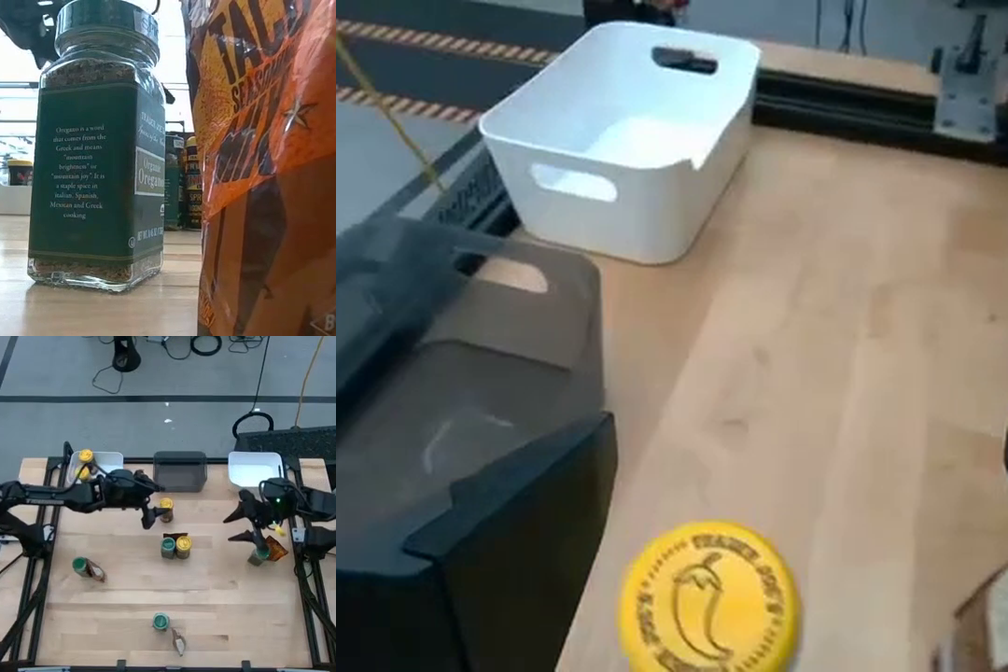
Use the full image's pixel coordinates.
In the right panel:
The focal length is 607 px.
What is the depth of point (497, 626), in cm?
6.9
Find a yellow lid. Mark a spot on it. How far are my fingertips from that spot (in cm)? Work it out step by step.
Where the fingertips would meet: pixel (809, 447), depth ≈ 11.0 cm
Yellow lid: pixel (708, 597), depth ≈ 15.9 cm
Forward = object depth - fingertip depth = 15.9 - 11.0 = 4.9 cm
Right of the fingertips ≈ -2.2 cm
Down from the fingertips ≈ 4.8 cm
Total distance = √(forward² + right² + down²) = √(4.9² + (-2.2)² + 4.8²) = 7.2 cm
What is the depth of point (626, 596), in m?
0.16
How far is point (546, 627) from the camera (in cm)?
8.1
